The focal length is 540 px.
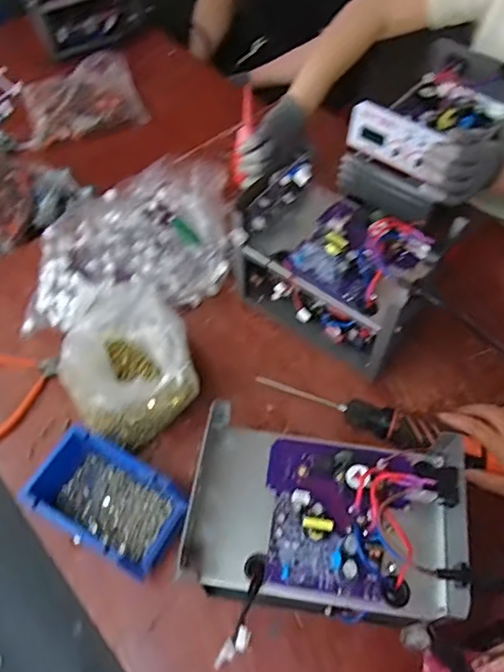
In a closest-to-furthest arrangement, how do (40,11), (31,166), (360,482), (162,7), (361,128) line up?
(360,482), (361,128), (31,166), (40,11), (162,7)

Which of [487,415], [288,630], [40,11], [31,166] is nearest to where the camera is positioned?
[288,630]

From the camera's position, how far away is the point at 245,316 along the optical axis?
2.542 feet

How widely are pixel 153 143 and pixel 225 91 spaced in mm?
200

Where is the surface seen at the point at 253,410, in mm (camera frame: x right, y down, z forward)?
(2, 97, 702)

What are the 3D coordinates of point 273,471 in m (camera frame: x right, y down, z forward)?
(0.020, 0.132, 0.524)

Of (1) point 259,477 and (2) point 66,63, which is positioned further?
(2) point 66,63

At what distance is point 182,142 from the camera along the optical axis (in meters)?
1.16

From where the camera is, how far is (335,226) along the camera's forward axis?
656 mm

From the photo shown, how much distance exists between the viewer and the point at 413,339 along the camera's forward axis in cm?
76.7

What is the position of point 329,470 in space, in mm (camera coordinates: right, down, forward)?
(74, 129, 514)

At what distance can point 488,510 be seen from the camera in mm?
620

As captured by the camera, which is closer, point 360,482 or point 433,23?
point 360,482

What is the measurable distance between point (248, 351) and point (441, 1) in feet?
2.09

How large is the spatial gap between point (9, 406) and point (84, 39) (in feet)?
3.00

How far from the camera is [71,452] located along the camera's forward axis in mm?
614

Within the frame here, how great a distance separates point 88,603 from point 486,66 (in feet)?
2.86

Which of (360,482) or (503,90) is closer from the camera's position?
(360,482)

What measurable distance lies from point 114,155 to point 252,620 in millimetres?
921

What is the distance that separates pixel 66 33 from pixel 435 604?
128.7cm

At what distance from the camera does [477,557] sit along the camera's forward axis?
0.59m

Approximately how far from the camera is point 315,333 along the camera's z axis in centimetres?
75.5

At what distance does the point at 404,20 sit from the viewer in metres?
0.87
